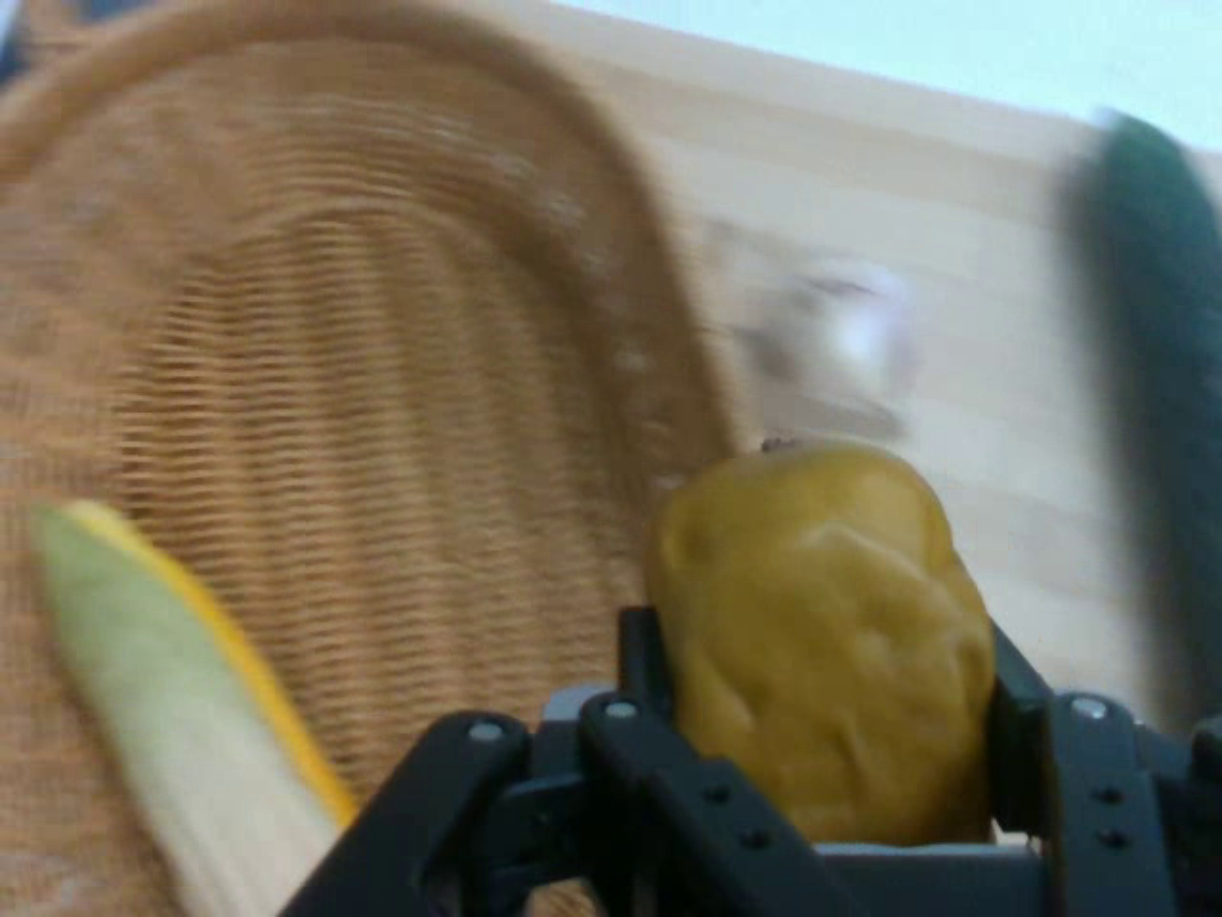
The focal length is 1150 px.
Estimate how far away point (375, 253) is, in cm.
41.1
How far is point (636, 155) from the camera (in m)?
0.37
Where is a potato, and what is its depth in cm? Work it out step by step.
Position in the image: (827, 631)
Edge pixels: (670, 659), (991, 635)
Span in pixels = √((991 − 670)² + (659 − 635)²) = 322 px
Physical span ≈ 4.4 cm
Depth = focal length × physical span ÷ span in pixels = 1150 × 4.4 ÷ 322 = 15.7 cm
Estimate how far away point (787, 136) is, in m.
0.42
